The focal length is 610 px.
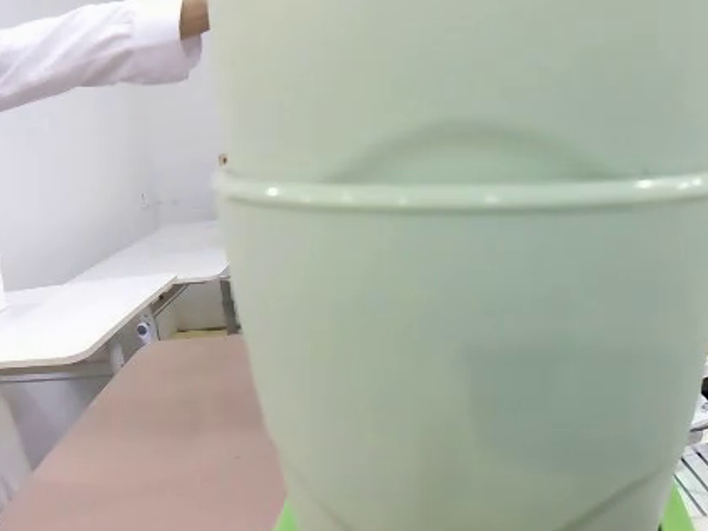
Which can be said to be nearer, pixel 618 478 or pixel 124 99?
pixel 618 478

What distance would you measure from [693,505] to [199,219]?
3.157 meters

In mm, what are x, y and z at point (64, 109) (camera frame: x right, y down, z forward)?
(-1271, -684, 2386)

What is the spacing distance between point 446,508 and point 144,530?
0.531 m

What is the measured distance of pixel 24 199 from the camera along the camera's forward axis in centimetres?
207.6

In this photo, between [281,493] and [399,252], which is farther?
[281,493]

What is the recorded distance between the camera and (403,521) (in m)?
0.076

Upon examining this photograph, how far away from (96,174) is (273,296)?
9.618 feet

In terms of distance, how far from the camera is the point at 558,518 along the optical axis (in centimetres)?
7.2

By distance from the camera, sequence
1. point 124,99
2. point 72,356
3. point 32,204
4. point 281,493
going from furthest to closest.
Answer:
1. point 124,99
2. point 32,204
3. point 72,356
4. point 281,493

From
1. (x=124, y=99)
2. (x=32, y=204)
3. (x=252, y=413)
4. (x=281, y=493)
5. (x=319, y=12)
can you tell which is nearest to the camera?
(x=319, y=12)

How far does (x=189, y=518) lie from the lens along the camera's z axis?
1.724 ft

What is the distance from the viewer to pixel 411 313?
64 millimetres

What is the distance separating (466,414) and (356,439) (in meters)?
0.015

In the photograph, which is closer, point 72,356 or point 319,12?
point 319,12

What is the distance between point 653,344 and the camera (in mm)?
65

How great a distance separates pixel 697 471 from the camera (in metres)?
0.693

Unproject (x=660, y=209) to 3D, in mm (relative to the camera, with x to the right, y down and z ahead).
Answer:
(32, -6, 58)

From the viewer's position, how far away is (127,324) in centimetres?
124.0

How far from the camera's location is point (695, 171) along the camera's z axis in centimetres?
5.9

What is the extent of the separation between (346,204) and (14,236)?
7.588 ft

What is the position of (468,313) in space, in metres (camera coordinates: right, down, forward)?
(0.012, 0.005, 0.062)

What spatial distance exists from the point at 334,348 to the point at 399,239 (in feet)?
0.053
